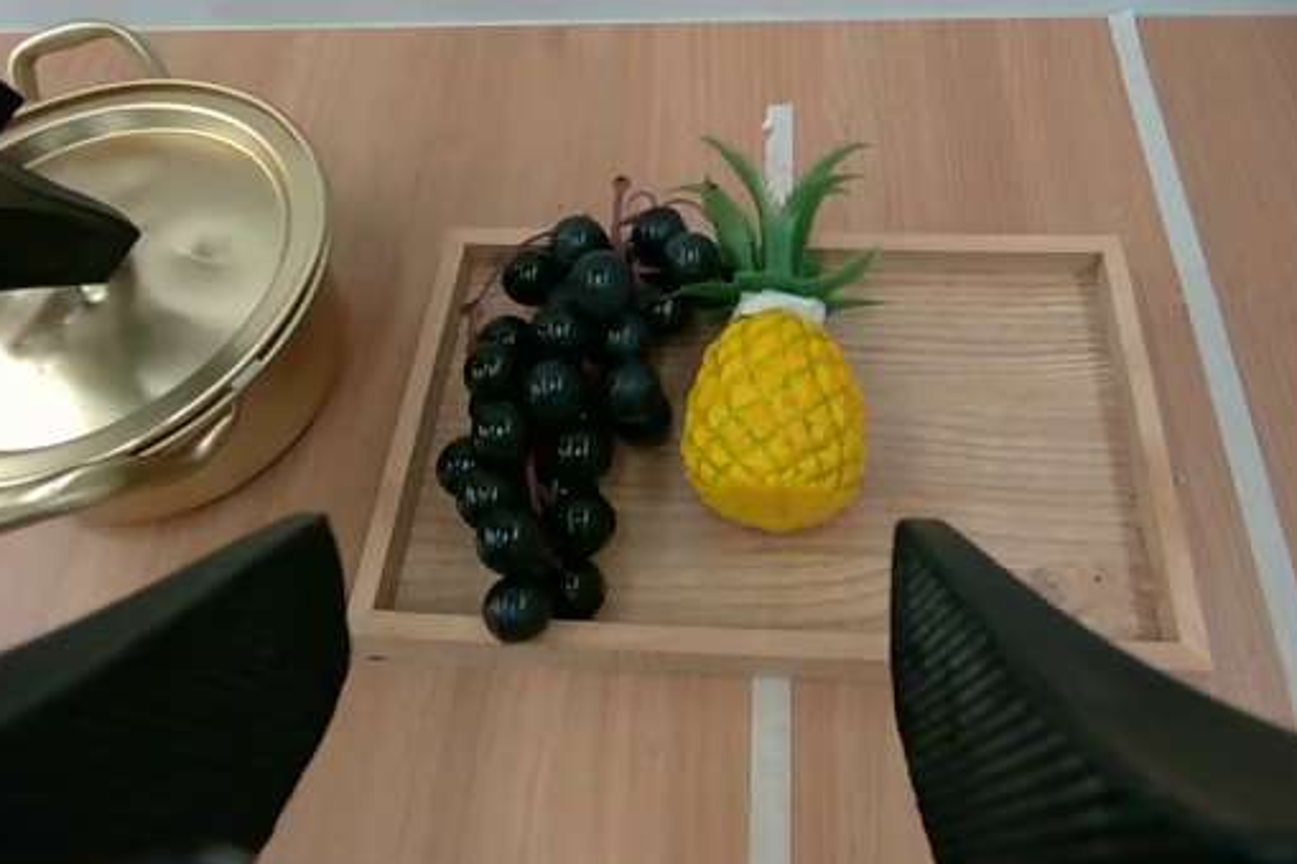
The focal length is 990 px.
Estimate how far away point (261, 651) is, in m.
0.097
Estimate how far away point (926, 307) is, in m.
0.377
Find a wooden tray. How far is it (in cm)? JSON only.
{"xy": [1002, 360], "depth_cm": 36.3}
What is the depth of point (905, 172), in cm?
42.7
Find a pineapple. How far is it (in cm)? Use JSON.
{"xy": [775, 454], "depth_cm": 28.6}
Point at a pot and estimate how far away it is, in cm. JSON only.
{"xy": [128, 398], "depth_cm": 30.1}
